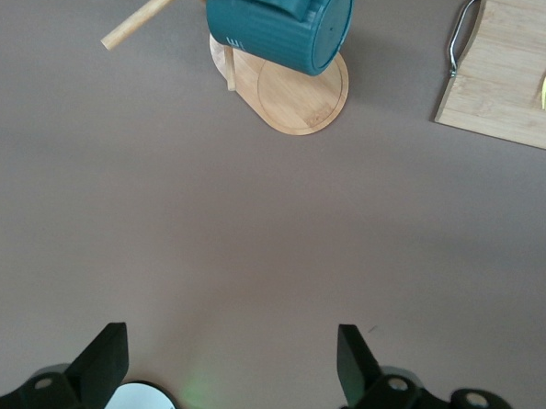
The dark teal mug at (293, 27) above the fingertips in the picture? Yes.
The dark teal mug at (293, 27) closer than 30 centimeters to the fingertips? Yes.
